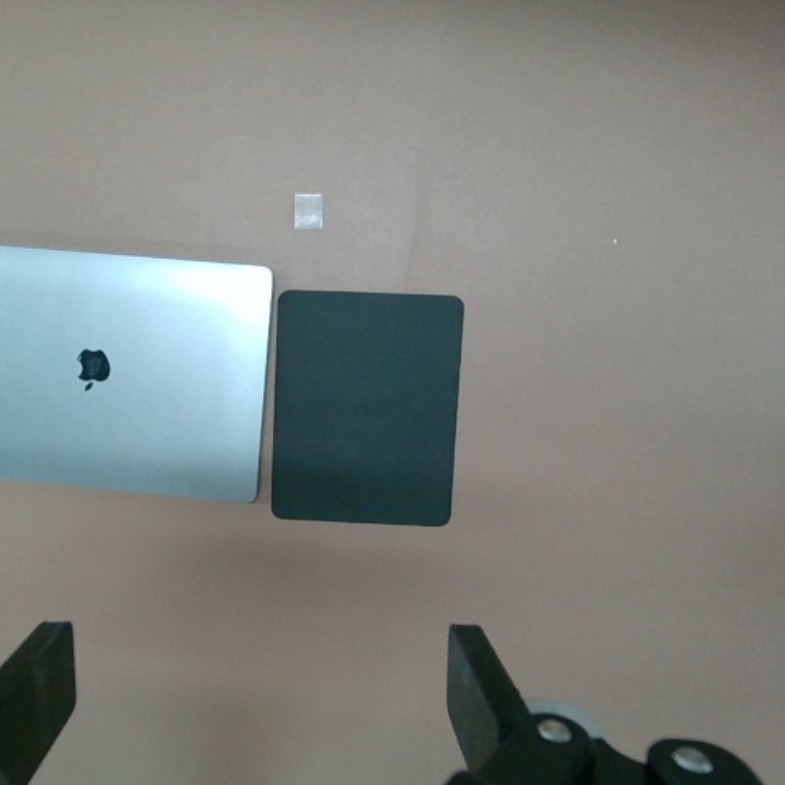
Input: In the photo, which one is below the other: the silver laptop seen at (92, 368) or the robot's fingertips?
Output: the robot's fingertips
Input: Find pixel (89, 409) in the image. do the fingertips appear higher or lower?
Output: lower
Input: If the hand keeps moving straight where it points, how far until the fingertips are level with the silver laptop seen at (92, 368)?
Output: 40.8 centimetres
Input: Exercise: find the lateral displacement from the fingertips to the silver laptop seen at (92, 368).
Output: left: 17.8 centimetres
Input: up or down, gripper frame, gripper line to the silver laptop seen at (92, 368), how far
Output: up: 5.4 centimetres
